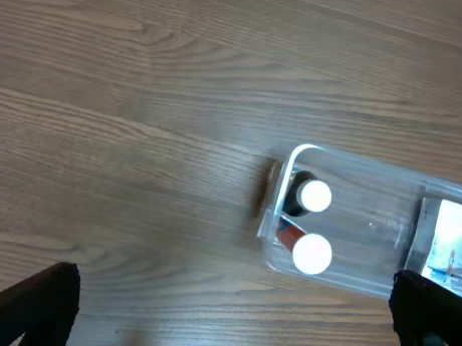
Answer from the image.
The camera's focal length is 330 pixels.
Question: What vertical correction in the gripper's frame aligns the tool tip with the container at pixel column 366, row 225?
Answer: For the arm to point straight at the container at pixel column 366, row 225, its up/down shift in the gripper's own frame is 7.4 in down.

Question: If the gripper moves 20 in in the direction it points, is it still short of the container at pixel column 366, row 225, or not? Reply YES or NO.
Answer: NO.

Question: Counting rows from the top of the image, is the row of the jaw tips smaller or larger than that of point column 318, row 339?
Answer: The row number is smaller for the jaw tips.

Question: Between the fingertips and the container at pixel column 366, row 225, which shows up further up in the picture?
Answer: The container at pixel column 366, row 225 is further up in the picture.

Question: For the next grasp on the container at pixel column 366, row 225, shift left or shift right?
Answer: To reach the container at pixel column 366, row 225, the hand has to go right.

